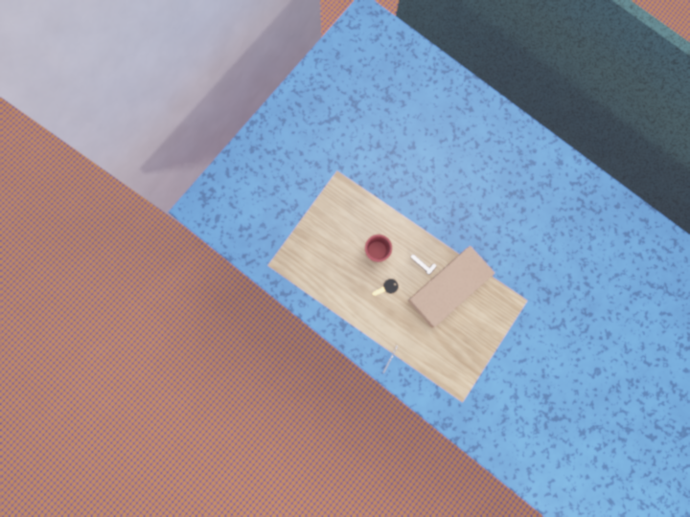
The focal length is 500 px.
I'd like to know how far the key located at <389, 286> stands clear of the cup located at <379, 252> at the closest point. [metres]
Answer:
0.033
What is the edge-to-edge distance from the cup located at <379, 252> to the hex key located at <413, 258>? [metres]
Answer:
0.039
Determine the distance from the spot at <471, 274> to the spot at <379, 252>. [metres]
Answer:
0.156
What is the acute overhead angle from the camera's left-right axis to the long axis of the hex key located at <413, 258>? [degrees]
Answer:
41
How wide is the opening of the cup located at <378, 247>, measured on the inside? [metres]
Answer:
0.038
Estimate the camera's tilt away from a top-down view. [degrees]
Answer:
8
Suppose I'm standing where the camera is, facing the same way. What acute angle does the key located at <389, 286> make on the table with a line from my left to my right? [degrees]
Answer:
44
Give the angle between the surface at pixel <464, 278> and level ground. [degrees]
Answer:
0
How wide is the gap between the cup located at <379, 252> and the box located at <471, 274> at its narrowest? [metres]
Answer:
0.074
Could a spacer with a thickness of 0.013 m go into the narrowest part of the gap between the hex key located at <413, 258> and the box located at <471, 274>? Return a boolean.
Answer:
false
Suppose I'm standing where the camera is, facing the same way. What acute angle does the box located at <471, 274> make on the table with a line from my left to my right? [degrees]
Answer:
41
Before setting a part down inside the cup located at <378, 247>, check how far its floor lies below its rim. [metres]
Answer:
0.027
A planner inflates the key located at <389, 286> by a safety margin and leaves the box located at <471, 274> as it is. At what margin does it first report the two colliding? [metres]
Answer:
0.023
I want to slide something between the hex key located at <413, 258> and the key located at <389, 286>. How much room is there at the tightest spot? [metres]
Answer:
0.045
